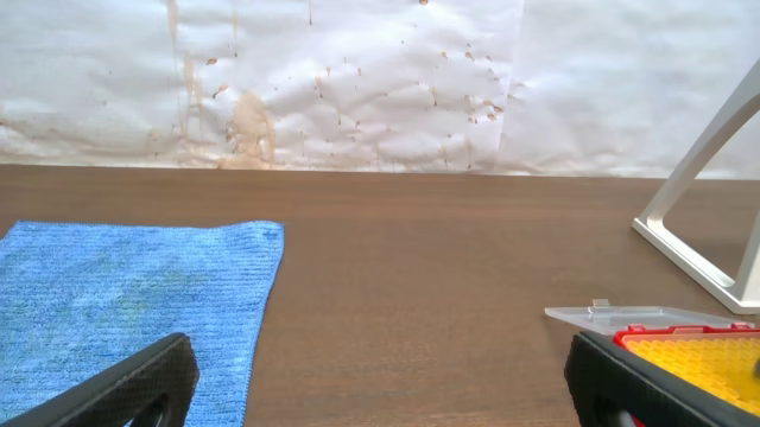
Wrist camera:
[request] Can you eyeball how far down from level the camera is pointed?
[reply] 29°
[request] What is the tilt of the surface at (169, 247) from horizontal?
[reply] 0°
